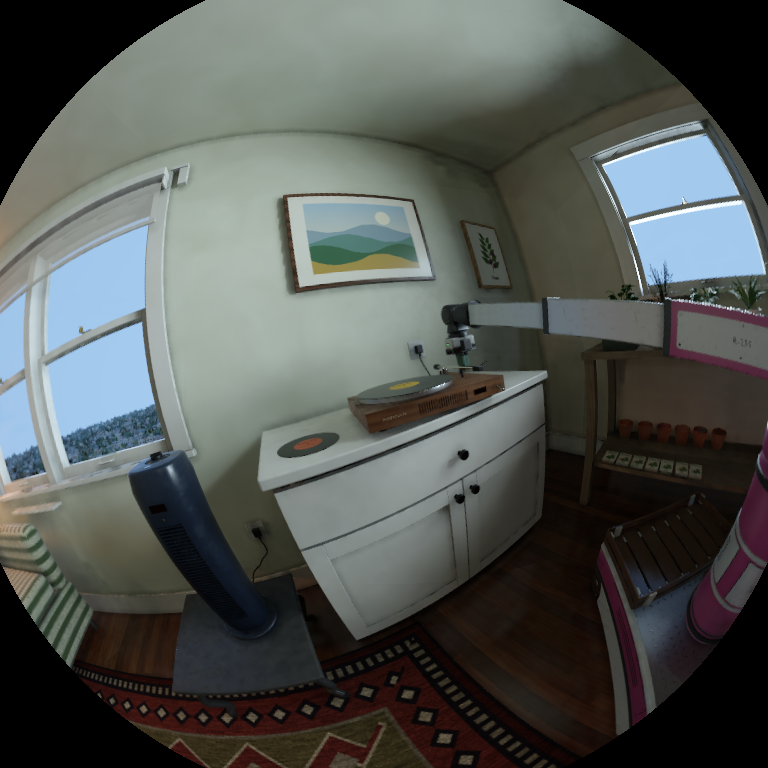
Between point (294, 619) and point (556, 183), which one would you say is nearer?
point (294, 619)

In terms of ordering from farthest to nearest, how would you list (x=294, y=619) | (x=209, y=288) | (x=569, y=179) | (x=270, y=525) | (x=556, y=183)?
(x=556, y=183), (x=569, y=179), (x=270, y=525), (x=209, y=288), (x=294, y=619)

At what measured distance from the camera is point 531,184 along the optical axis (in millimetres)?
1237

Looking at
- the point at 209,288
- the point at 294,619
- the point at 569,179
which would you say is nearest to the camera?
the point at 294,619

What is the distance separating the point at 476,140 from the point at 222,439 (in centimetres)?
225.9

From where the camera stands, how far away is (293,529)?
499 millimetres

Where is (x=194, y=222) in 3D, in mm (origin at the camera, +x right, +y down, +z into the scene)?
(-807, -688, 718)

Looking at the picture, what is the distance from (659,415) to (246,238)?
2399 mm

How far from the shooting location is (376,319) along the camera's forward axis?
1.095 m

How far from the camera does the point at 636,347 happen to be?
0.695m

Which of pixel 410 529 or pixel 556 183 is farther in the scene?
pixel 556 183

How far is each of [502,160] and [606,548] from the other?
2.446 m

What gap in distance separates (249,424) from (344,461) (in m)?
0.552

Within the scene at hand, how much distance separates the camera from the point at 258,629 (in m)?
0.445

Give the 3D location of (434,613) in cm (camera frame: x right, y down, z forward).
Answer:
(20.2, 92.0, 71.6)

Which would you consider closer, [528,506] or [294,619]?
[294,619]

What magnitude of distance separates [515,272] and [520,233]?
1.175 feet

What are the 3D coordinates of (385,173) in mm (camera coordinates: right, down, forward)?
(8, -1180, 1090)

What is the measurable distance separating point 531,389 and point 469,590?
879mm

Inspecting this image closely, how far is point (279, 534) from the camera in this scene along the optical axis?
920 mm

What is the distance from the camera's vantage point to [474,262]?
132.9 cm

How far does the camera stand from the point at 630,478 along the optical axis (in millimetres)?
988

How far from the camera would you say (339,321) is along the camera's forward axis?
40.32 inches
